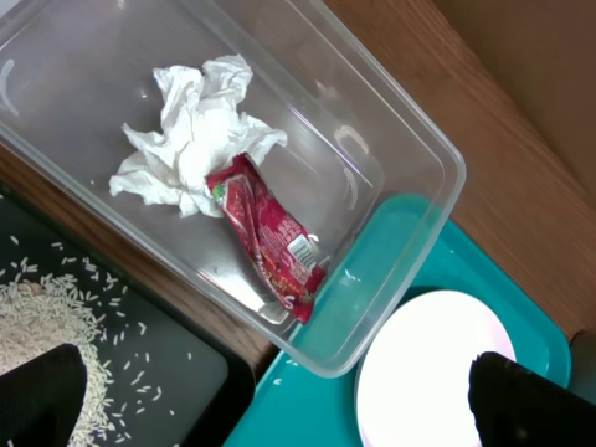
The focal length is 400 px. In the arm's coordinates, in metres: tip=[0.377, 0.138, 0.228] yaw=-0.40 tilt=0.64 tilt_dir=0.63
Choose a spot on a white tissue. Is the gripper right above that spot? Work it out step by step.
White tissue: at (207, 134)
Where the gripper would land: (168, 290)
Gap right in the picture ≈ 0.017 m
Gap up in the picture ≈ 0.109 m
Picture right, in the arm's axes = (cos(yaw), sin(yaw)) = (cos(-0.40), sin(-0.40)) = (0.921, -0.389)
Picture up, in the arm's axes = (-sin(yaw), cos(yaw)) = (0.389, 0.921)
Move = gap right × picture right + gap up × picture up = 0.017 × (0.921, -0.389) + 0.109 × (0.389, 0.921) = (0.058, 0.094) m
Goal = tip + move = (0.377, 0.138) + (0.058, 0.094) = (0.435, 0.232) m
Length of the move = √(0.058² + 0.094²) = 0.110 m
Lined up (within 0.02 m)? 0.110 ≥ 0.02, so no
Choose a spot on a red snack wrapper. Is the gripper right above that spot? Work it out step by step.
Red snack wrapper: at (273, 236)
Where the gripper would land: (168, 290)
Gap right in the picture ≈ 0.073 m
Gap up in the picture ≈ 0.043 m
Picture right, in the arm's axes = (cos(yaw), sin(yaw)) = (cos(-0.40), sin(-0.40)) = (0.921, -0.389)
Picture up, in the arm's axes = (-sin(yaw), cos(yaw)) = (0.389, 0.921)
Move = gap right × picture right + gap up × picture up = 0.073 × (0.921, -0.389) + 0.043 × (0.389, 0.921) = (0.084, 0.011) m
Goal = tip + move = (0.377, 0.138) + (0.084, 0.011) = (0.461, 0.149) m
Length of the move = √(0.084² + 0.011²) = 0.085 m
Lined up (within 0.02 m)? 0.085 ≥ 0.02, so no
